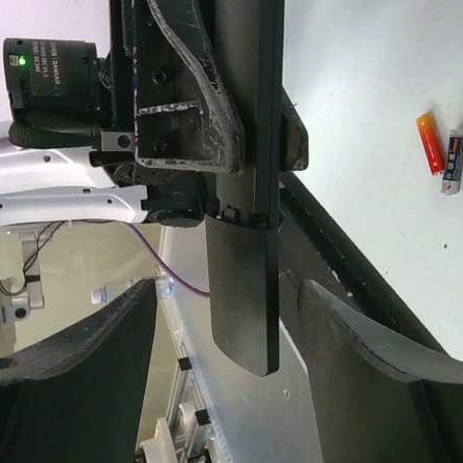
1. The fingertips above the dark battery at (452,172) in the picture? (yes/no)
No.
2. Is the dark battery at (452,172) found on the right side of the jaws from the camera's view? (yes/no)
Yes.
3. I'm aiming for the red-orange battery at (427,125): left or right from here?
right
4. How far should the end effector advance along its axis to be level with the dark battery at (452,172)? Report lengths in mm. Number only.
118
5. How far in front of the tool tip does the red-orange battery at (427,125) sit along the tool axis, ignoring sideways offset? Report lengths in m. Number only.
0.154
